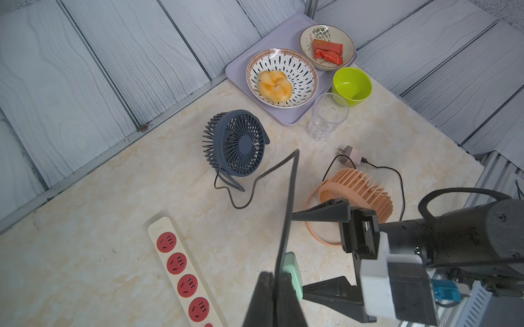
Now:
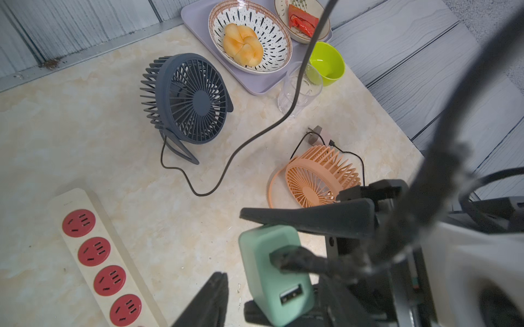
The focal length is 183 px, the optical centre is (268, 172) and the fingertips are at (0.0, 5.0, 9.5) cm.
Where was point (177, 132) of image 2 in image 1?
[228, 170]
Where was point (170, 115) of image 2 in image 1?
[224, 159]
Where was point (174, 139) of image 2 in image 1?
[226, 175]
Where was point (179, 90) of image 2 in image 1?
[229, 135]
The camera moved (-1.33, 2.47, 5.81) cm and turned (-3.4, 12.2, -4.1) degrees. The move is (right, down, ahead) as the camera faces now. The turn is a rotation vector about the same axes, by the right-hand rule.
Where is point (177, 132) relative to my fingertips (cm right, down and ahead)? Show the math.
Match in image 1: (228, 170)
Lens distortion: small, but non-square pixels can throw off triangulation
Depth ≈ 27.7 cm
Right of the camera ≈ -13.8 cm
Down from the camera ≈ -5.7 cm
From the fingertips = (right, down, depth) - fingertips = (-13.8, -5.7, 27.7) - (0.0, 5.0, 9.5) = (-13.8, -10.7, 18.2) cm
Between the fingers? no
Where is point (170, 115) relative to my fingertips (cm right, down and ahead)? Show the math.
Match in image 1: (224, 159)
Lens distortion: small, but non-square pixels can throw off triangulation
Depth ≈ 25.9 cm
Right of the camera ≈ -13.8 cm
Down from the camera ≈ -7.6 cm
From the fingertips = (right, down, depth) - fingertips = (-13.8, -7.6, 25.9) - (0.0, 5.0, 9.5) = (-13.8, -12.6, 16.4) cm
Between the fingers? no
